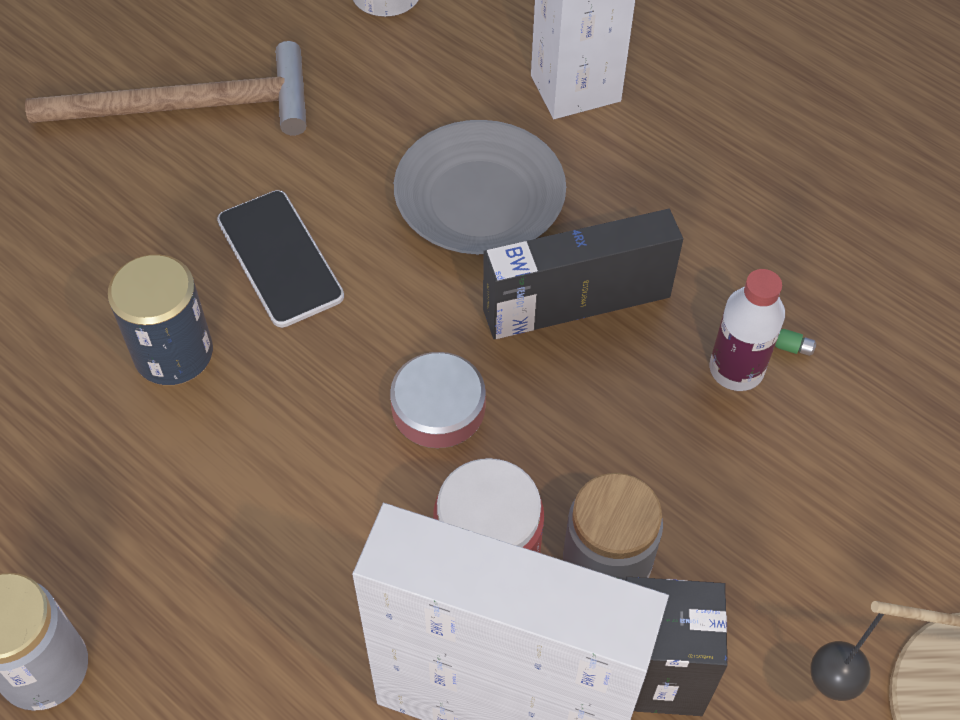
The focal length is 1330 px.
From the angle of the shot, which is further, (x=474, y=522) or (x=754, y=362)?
(x=754, y=362)

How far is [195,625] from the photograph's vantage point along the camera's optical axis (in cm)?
110.1

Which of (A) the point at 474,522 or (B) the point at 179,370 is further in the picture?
(B) the point at 179,370

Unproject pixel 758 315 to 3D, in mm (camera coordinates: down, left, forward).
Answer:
(-38, -238, 1134)

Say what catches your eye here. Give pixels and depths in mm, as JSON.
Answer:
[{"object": "hammer", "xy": [190, 96], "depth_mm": 1384}]

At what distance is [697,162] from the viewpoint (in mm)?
1369

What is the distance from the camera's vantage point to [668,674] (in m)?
0.985

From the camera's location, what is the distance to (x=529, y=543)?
1.008 metres

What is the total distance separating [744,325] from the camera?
1.144 meters

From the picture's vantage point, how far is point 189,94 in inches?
54.46

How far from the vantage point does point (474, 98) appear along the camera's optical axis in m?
1.414

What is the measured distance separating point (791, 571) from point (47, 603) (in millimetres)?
604

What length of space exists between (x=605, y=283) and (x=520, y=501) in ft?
0.962

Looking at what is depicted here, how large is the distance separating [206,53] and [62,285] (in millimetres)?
327

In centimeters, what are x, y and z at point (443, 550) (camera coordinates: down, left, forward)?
(12.2, 2.3, 84.9)

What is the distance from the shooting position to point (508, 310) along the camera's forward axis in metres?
1.217

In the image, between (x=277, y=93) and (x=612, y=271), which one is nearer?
(x=612, y=271)

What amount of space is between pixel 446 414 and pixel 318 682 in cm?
25.4
